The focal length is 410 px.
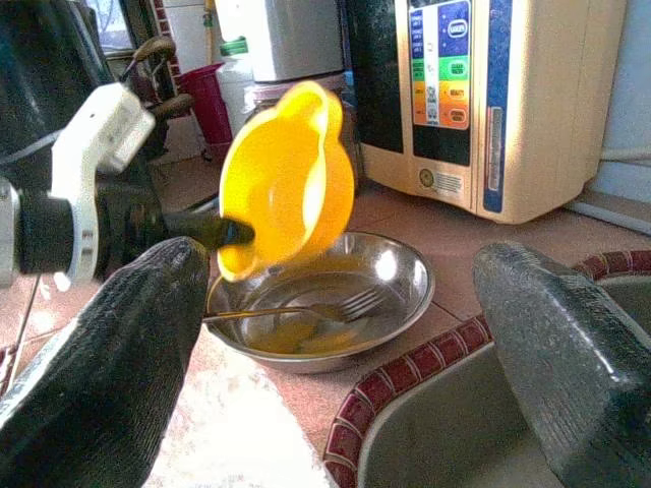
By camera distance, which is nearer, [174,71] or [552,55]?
[552,55]

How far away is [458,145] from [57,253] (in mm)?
315

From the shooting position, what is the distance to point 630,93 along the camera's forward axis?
382 millimetres

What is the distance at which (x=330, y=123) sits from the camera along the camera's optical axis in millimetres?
251

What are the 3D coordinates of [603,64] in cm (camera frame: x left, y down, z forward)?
(-24.0, -14.8, 34.4)

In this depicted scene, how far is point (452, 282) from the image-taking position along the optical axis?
32.1 cm

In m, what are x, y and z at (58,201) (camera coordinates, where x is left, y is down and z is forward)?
(0.140, -0.019, 0.216)

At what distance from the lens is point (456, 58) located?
33.6 centimetres

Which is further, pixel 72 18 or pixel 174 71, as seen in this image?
pixel 174 71

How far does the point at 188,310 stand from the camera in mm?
84

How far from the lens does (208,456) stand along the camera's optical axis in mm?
178

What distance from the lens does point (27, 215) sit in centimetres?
20.3

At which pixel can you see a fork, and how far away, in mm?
[312, 309], 302 mm

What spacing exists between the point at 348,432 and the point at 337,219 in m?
0.124

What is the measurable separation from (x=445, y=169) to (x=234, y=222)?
207 mm

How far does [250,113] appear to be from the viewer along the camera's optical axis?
19.23 inches

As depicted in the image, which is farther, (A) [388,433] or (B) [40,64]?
(B) [40,64]

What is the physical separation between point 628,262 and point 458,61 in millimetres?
213
